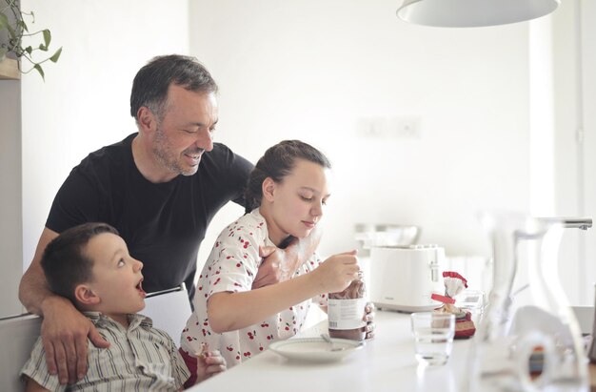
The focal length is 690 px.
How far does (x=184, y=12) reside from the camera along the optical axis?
12.8ft

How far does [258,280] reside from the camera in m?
1.66

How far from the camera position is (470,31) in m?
3.51

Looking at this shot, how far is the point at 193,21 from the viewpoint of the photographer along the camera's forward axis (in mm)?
3986

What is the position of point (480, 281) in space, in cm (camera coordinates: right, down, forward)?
(88, 41, 332)

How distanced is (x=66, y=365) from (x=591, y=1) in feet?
10.2

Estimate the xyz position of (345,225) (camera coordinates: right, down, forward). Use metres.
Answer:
(0.26, 0.16, 3.78)

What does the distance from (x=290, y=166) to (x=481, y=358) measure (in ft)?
3.26

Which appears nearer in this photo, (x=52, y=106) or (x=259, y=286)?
(x=259, y=286)

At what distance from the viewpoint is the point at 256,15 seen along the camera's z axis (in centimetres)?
389

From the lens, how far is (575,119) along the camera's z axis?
11.5ft

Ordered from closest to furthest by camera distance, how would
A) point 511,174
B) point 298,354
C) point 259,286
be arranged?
1. point 298,354
2. point 259,286
3. point 511,174

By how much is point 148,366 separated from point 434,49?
8.52ft

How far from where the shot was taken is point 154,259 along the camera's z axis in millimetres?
2119

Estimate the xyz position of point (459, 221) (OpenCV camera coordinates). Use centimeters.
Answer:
(83, 13, 357)

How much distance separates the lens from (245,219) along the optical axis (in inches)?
65.8

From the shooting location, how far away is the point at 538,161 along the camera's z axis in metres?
3.54

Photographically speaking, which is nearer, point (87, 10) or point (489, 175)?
point (87, 10)

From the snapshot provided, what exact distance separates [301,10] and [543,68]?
1328 millimetres

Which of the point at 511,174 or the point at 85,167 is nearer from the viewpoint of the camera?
the point at 85,167

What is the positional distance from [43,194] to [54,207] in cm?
42

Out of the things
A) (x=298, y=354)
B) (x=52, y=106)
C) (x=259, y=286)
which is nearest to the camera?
(x=298, y=354)

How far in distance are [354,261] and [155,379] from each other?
19.4 inches
